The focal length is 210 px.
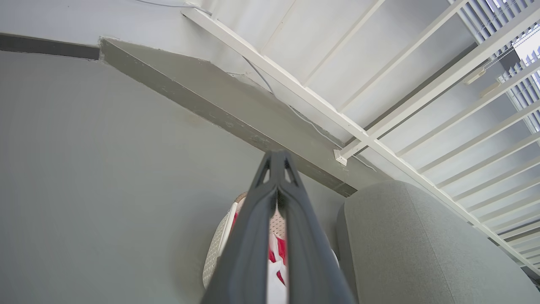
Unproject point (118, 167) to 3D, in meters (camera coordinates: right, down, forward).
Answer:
(-0.361, 0.052, 0.484)

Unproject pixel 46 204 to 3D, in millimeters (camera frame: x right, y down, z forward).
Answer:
(-424, 112, 368)

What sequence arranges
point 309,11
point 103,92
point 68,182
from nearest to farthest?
point 68,182
point 103,92
point 309,11

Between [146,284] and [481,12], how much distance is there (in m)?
1.233

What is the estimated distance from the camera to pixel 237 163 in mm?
712

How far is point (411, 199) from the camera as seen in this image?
0.589 m

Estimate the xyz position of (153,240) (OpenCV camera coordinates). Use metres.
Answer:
(-0.252, 0.206, 0.443)

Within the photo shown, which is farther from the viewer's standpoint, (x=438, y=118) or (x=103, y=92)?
(x=438, y=118)

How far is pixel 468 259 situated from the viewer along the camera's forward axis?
488 mm

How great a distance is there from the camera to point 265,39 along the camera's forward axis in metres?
0.913

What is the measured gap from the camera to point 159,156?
1.845 feet

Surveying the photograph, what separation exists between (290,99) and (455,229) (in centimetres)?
79.5

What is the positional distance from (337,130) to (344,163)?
0.211 metres

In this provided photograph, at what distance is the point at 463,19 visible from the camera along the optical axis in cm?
66.6

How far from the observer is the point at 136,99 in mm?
625

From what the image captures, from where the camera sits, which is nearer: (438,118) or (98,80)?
(98,80)

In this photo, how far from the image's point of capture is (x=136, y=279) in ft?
1.267

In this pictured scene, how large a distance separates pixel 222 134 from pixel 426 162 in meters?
1.091

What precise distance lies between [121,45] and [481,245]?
1.227 meters

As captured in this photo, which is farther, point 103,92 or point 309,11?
point 309,11

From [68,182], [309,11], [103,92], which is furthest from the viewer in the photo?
[309,11]

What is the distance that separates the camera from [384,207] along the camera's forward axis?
60.9cm

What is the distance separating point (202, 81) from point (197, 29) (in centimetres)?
18.0
